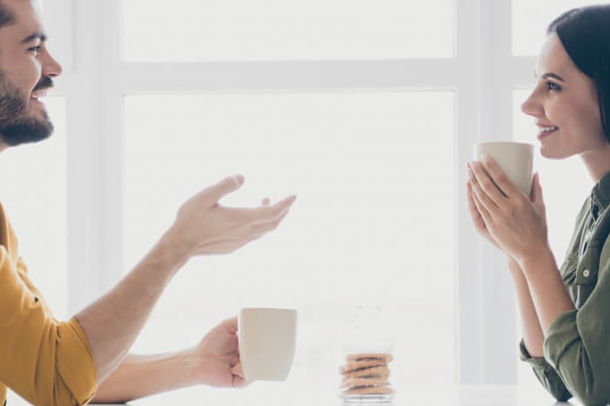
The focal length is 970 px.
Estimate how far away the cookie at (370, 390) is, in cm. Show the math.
Edges: (341, 394), (393, 390)
True size ≈ 7.0 cm
Size in pixels = √((393 - 341)² + (394 - 390)²) = 52 px
Depth = focal length · true size / size in pixels = 970 · 7.0 / 52 = 130.6 cm
